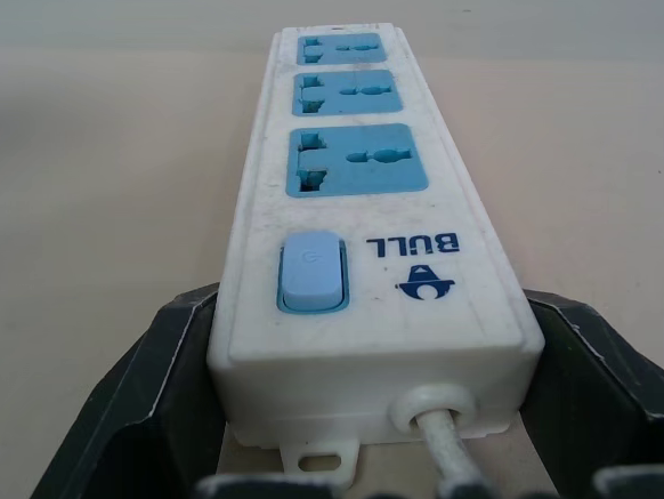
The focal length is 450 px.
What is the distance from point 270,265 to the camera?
0.084 metres

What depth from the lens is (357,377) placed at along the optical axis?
0.242 ft

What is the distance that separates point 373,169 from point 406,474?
0.067 meters

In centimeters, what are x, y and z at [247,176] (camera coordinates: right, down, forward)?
(-2.1, -1.8, 11.0)

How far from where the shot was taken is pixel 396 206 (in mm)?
96

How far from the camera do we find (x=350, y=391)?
0.249 feet

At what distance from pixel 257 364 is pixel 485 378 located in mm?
38

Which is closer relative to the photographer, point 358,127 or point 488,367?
point 488,367

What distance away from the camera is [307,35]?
17.8cm

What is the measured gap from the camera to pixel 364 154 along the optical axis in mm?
112

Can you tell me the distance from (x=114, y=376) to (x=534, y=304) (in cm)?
6.9

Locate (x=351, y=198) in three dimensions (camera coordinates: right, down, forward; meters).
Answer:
(0.004, -0.011, 0.098)

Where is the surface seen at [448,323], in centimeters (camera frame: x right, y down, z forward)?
(1.9, 1.2, 7.3)

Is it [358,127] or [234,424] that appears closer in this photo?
[234,424]

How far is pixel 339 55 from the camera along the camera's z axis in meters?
0.161

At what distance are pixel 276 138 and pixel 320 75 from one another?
0.129 feet

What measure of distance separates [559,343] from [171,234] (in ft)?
0.367

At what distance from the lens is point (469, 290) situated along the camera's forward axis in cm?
7.8

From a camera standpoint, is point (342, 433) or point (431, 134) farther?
point (431, 134)

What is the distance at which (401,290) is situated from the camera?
3.10 inches

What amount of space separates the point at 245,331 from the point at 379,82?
0.099m
